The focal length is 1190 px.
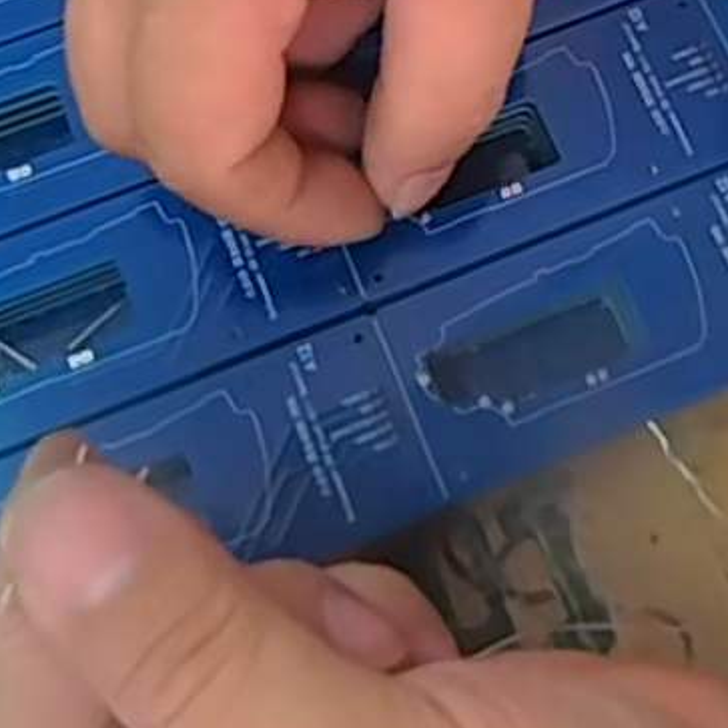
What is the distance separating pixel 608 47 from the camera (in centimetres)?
24.3

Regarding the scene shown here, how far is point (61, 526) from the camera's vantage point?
0.157 meters

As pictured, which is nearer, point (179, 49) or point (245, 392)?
point (179, 49)

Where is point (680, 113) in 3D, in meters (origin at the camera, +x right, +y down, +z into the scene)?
(0.066, -0.052, 0.239)

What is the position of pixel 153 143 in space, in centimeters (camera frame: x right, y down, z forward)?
(-3.4, -3.6, 19.2)

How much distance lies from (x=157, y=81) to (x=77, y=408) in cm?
7.5

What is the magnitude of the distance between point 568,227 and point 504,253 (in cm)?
1.4

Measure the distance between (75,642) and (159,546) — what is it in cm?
1.5

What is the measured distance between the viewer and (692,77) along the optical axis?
241 millimetres

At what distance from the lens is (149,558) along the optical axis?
0.158m

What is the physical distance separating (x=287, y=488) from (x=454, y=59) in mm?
86

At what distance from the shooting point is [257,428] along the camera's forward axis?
0.758ft

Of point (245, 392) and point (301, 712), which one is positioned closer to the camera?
point (301, 712)

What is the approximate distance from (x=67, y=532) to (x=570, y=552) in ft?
0.387

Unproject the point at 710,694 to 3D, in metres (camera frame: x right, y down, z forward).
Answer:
(0.053, 0.050, 0.186)

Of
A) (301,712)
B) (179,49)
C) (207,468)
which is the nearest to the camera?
(301,712)

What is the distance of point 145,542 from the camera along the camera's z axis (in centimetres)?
15.9

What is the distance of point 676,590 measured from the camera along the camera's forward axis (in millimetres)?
240

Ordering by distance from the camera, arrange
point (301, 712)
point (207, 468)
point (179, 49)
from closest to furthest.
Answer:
1. point (301, 712)
2. point (179, 49)
3. point (207, 468)

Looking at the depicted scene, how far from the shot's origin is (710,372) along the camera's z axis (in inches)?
9.05

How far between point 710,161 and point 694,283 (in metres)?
0.026

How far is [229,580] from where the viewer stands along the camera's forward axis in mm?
159
